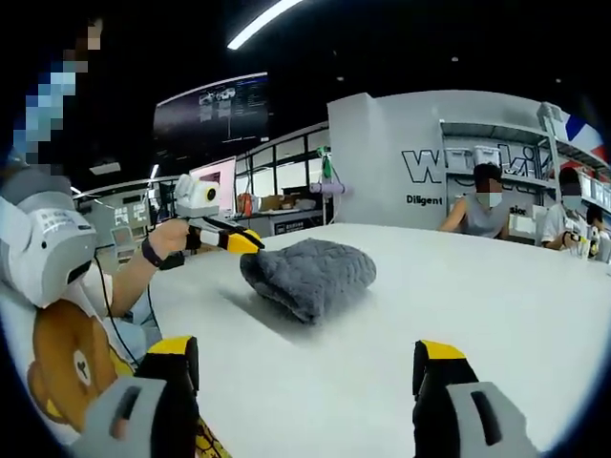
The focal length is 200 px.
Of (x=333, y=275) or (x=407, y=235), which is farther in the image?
(x=407, y=235)

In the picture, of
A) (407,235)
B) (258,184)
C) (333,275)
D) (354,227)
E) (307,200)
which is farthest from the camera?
(258,184)

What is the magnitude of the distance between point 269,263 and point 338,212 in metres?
3.058

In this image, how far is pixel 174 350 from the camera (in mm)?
78

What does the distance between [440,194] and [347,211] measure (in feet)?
4.921

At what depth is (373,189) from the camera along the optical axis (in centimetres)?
285.7

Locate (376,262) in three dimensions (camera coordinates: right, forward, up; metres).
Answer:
(0.193, 0.545, -0.052)

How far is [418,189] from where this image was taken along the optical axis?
101.25 inches

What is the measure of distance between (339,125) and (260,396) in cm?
352.2

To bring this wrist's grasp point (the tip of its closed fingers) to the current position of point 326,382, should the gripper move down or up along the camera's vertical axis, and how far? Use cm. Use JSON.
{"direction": "down", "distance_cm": 9.3}

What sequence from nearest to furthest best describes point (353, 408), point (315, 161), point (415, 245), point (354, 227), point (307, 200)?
point (353, 408) < point (415, 245) < point (354, 227) < point (307, 200) < point (315, 161)

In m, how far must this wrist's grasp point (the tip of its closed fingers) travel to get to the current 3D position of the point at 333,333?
0.156

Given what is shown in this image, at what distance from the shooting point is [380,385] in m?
0.163

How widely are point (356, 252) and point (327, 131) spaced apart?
4272mm

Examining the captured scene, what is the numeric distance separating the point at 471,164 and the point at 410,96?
1568 millimetres

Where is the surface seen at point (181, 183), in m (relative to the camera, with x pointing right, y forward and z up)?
(-0.226, 0.296, 0.109)

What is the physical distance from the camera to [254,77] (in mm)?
629

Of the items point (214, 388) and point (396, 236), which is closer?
point (214, 388)

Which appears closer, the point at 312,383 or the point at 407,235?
the point at 312,383

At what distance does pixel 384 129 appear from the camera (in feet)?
8.675

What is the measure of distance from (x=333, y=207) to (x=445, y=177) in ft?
6.238

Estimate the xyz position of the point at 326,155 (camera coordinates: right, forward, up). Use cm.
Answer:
(26.7, 281.2, 135.0)

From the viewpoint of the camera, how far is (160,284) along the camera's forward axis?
43.8cm

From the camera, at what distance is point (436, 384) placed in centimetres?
5.7

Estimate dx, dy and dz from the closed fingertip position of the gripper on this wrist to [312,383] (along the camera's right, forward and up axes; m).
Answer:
(-0.007, 0.051, -0.094)

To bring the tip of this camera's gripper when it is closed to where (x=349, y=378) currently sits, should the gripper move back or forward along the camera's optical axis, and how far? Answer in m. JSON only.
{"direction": "forward", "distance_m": 0.052}

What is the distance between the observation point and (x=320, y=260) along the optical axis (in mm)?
331
